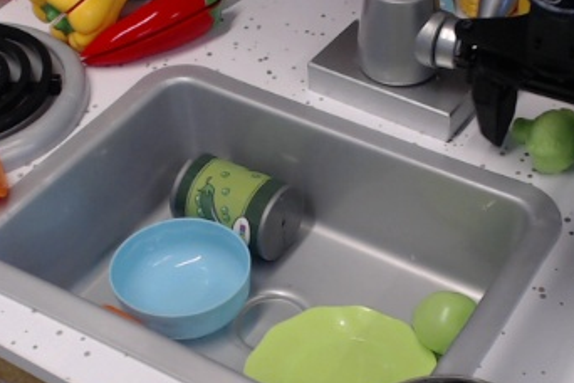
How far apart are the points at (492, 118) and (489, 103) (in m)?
0.011
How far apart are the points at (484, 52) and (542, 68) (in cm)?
3.5
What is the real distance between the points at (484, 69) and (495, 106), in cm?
2.2
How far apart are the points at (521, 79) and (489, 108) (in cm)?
2.2
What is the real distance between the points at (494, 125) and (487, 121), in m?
0.004
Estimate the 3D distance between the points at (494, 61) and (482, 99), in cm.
2.1
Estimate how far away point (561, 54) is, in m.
0.464
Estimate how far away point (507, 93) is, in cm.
51.9
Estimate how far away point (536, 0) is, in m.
0.437
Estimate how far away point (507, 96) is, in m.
0.522
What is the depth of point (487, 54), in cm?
49.4
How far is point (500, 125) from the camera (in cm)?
53.0
